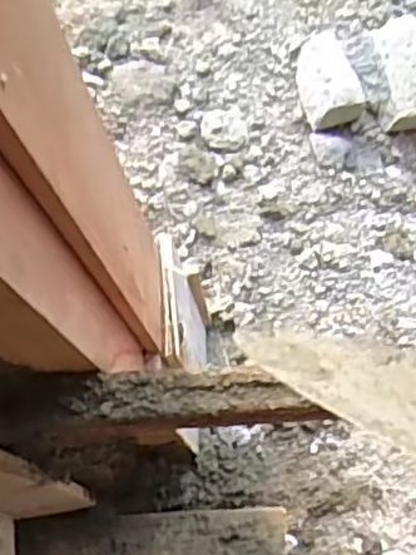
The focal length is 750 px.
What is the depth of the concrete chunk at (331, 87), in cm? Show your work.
Endpoints: (313, 36), (343, 125)
Physical size ≈ 9.3 cm
Size in pixels = √((343 − 313)² + (125 − 36)²) = 94 px
Distance from the camera = focal length × physical size / size in pixels = 750 × 9.3 / 94 = 74.2 cm
